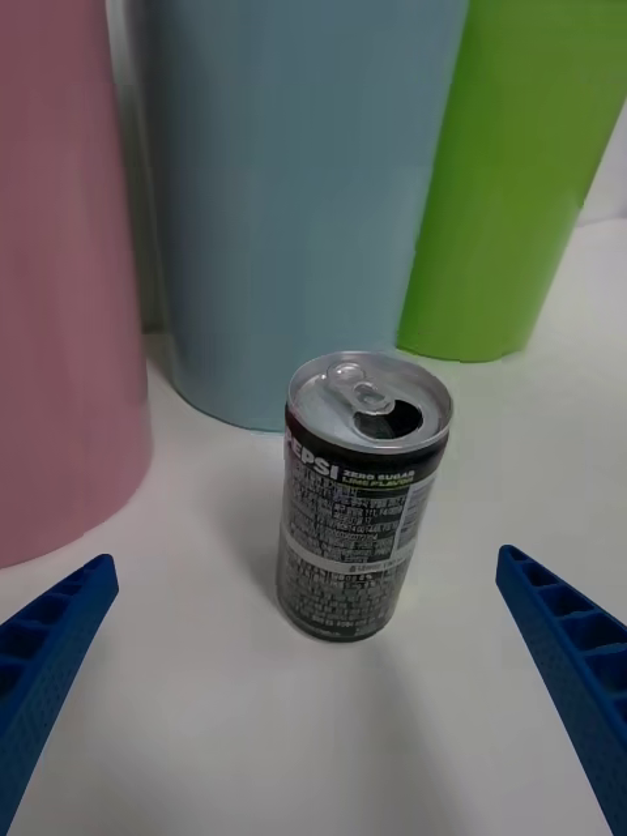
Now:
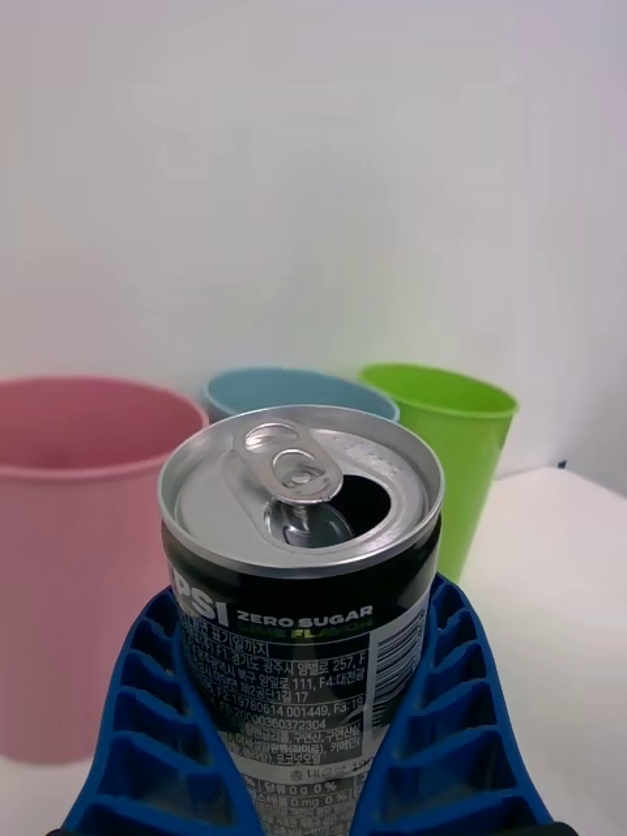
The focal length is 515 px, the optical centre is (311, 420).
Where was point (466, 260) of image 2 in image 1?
out of view
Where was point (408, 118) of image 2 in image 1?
out of view
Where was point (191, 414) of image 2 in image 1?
out of view
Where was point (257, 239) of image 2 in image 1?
out of view
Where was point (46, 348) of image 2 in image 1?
out of view
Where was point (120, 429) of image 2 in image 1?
out of view
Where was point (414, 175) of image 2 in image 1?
out of view
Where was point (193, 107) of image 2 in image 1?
out of view
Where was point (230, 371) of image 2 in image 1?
out of view
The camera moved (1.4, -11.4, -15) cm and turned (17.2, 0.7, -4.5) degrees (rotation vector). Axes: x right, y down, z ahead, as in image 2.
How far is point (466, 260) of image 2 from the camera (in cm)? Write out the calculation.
Match in image 1: out of view, so can't triangulate
Depth: about 60.1 cm
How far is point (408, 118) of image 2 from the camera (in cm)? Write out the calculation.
Match in image 1: out of view, so can't triangulate
Depth: about 48.4 cm
